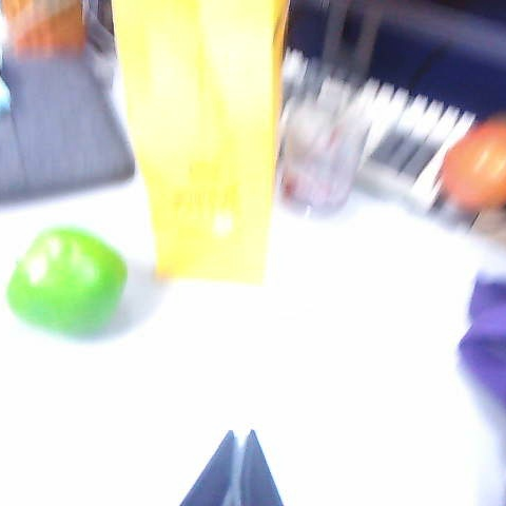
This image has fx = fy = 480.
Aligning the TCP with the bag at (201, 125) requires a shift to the left.
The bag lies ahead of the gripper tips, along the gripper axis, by 23 centimetres.
